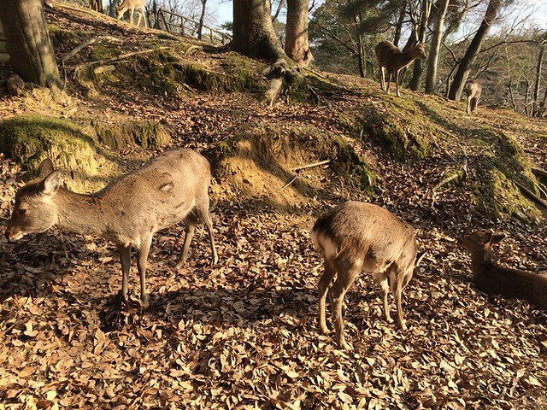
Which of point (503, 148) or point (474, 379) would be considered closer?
point (474, 379)

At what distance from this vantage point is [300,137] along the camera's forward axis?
29.6 ft

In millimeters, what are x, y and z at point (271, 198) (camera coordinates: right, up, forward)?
(-47, 141, 8117)

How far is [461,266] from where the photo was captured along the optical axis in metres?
7.57

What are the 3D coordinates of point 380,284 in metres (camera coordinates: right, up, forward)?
(1.62, -1.20, 5.57)

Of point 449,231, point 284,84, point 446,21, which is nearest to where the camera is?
point 449,231

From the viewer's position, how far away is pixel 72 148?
20.9 feet

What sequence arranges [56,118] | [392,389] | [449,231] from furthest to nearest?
[449,231] → [56,118] → [392,389]

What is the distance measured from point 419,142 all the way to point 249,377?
8.78m

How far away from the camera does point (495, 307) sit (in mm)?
6445

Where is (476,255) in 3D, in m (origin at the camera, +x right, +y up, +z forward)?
(3.99, -1.00, 7.23)

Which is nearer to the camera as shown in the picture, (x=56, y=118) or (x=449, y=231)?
(x=56, y=118)

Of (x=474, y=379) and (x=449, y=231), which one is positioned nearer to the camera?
(x=474, y=379)

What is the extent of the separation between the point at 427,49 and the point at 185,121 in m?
20.9

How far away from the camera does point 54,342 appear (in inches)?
164

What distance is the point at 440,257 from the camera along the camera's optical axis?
766 cm

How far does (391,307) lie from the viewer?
19.5 ft

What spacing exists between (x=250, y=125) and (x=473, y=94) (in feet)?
37.4

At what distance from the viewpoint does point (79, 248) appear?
565cm

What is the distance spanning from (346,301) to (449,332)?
1588 millimetres

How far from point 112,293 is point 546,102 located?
1418 inches

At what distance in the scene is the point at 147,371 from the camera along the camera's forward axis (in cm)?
406

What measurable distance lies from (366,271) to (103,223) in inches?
134
